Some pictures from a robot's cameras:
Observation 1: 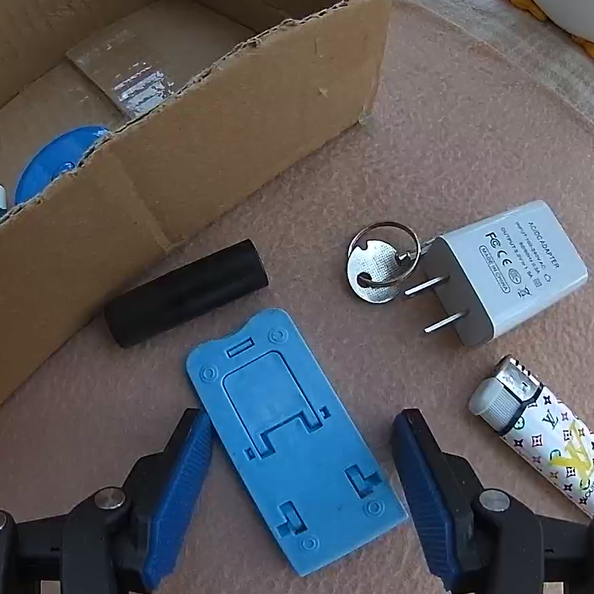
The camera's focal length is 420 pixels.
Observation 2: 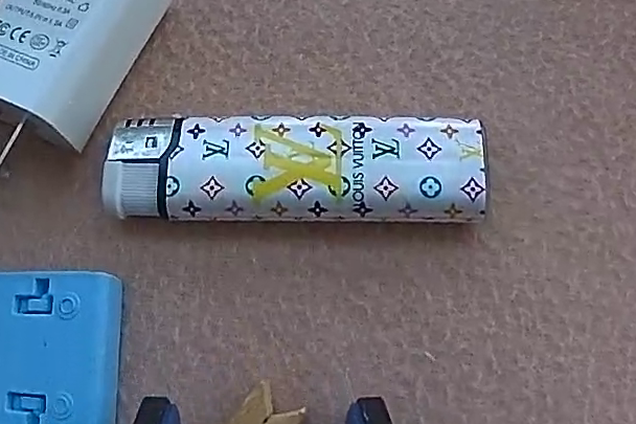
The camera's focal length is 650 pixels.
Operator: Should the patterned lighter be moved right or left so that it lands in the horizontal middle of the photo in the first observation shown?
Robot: Left.
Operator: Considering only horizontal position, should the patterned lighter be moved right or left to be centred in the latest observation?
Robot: Right.
